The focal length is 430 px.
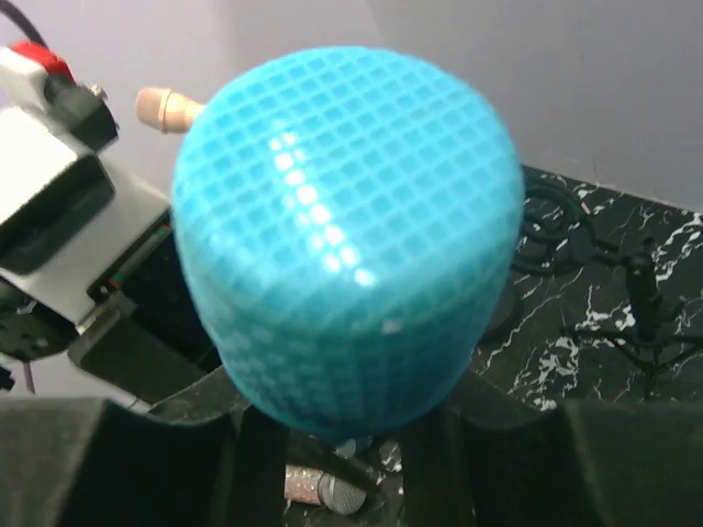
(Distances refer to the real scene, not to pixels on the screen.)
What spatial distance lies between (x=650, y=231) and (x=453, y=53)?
0.408 m

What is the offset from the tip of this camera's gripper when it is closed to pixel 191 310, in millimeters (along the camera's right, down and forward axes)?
(-65, -2, 29)

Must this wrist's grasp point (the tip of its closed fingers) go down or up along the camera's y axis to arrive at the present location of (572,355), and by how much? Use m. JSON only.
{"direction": "down", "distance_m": 0.083}

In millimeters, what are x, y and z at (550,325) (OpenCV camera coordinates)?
(251, 73, 542)

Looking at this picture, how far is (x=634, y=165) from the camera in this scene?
1.889 feet

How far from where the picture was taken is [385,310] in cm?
5.3

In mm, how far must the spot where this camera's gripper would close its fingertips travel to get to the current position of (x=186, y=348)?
77

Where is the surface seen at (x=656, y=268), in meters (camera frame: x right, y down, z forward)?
(0.372, 0.001, 0.521)

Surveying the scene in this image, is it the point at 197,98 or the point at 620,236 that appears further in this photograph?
the point at 197,98

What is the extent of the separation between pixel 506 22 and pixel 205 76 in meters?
0.469

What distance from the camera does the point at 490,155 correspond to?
6.1 cm

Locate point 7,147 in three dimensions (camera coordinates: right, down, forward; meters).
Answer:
(-0.098, -0.034, 0.121)

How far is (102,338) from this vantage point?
0.147 metres

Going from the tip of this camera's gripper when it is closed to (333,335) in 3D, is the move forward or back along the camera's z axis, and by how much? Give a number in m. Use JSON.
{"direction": "back", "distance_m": 0.096}

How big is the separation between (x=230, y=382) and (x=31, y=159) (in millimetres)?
94

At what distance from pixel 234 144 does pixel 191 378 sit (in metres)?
0.131

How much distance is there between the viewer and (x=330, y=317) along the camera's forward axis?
0.053m

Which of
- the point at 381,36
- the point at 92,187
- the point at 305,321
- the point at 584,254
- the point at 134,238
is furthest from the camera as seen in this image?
the point at 381,36

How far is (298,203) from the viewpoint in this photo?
0.185 ft

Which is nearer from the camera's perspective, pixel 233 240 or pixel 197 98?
pixel 233 240

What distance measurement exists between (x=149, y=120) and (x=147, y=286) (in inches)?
15.55

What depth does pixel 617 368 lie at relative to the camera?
1.546 feet

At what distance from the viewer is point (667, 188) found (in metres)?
0.559

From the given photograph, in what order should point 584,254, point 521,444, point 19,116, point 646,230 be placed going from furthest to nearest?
point 646,230, point 584,254, point 19,116, point 521,444

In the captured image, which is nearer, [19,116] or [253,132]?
[253,132]

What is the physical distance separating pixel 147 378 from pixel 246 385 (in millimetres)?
108

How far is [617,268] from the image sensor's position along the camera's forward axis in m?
0.547
